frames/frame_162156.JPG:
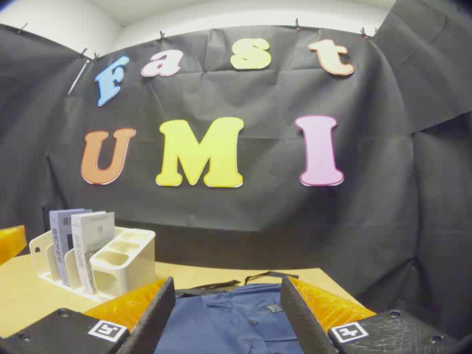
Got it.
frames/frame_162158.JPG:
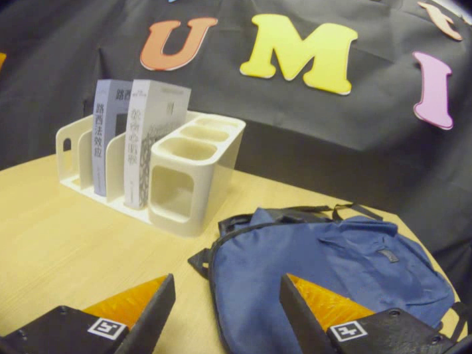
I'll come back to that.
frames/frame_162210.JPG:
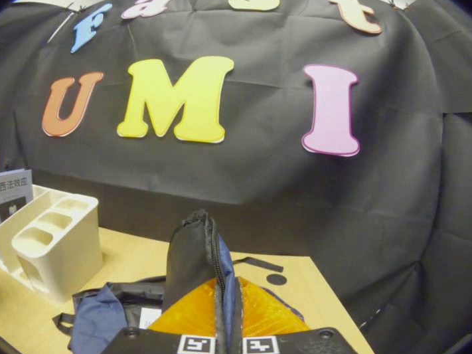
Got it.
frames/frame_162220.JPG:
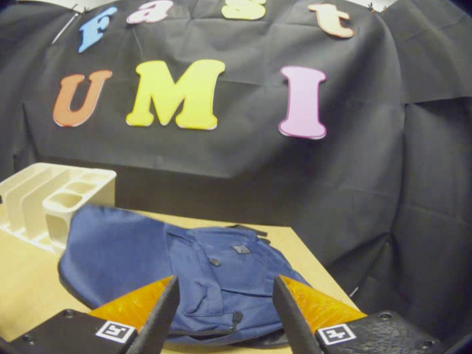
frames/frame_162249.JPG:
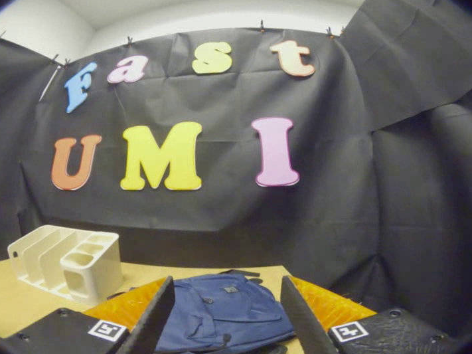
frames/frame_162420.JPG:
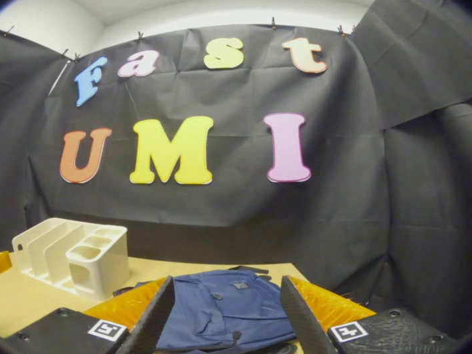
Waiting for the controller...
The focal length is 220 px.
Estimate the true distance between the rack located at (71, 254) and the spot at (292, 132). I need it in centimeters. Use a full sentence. Taking depth into account, the rack located at (71, 254) and the spot at (292, 132) are 83.6 centimetres apart.
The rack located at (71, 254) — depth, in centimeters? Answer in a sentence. The distance between the camera and the rack located at (71, 254) comes out to 40.6 centimetres.
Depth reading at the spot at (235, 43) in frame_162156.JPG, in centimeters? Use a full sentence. The spot at (235, 43) in frame_162156.JPG is at a depth of 91.2 centimetres.
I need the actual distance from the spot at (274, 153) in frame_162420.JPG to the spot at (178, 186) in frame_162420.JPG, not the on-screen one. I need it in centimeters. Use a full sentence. The 3D distance between the spot at (274, 153) in frame_162420.JPG and the spot at (178, 186) in frame_162420.JPG comes to 38.1 centimetres.
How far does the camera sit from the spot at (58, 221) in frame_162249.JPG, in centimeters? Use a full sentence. The spot at (58, 221) in frame_162249.JPG lies at roughly 78.4 centimetres from the camera.
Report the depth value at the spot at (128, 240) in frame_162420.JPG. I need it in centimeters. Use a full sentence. The camera is separated from the spot at (128, 240) in frame_162420.JPG by 79.7 centimetres.
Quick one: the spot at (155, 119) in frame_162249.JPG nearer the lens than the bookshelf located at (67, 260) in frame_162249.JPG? No.
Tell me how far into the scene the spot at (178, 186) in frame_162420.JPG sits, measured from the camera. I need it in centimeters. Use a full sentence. The spot at (178, 186) in frame_162420.JPG is at a depth of 81.4 centimetres.
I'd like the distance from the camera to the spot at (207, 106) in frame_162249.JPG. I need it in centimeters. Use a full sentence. The camera sees the spot at (207, 106) in frame_162249.JPG at a depth of 87.3 centimetres.
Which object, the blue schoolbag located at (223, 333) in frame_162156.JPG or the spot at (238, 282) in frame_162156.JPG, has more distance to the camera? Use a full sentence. As for the blue schoolbag located at (223, 333) in frame_162156.JPG and the spot at (238, 282) in frame_162156.JPG, the farther away is the spot at (238, 282) in frame_162156.JPG.
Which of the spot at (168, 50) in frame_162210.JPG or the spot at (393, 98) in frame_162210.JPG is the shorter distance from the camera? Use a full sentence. Between the spot at (168, 50) in frame_162210.JPG and the spot at (393, 98) in frame_162210.JPG, the one closer to the camera is the spot at (393, 98) in frame_162210.JPG.
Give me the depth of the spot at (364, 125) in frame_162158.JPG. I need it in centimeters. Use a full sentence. In camera coordinates, the spot at (364, 125) in frame_162158.JPG has a depth of 56.3 centimetres.
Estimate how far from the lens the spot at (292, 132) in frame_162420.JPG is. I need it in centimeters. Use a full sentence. The scene depth at the spot at (292, 132) in frame_162420.JPG is 77.1 centimetres.
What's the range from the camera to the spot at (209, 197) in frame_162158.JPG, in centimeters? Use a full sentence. In camera coordinates, the spot at (209, 197) in frame_162158.JPG has a depth of 35.1 centimetres.
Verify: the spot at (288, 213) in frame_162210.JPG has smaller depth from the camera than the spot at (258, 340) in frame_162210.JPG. No.
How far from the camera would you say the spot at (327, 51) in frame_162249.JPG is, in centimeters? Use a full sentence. The camera is separated from the spot at (327, 51) in frame_162249.JPG by 79.6 centimetres.
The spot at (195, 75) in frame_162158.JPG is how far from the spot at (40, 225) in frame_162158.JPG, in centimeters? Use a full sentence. In the real scene, the spot at (40, 225) in frame_162158.JPG and the spot at (195, 75) in frame_162158.JPG are separated by 70.1 centimetres, point to point.
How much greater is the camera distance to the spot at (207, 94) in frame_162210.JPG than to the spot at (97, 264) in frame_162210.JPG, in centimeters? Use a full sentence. The range offset of the spot at (207, 94) in frame_162210.JPG beyond the spot at (97, 264) in frame_162210.JPG is 17.2 centimetres.
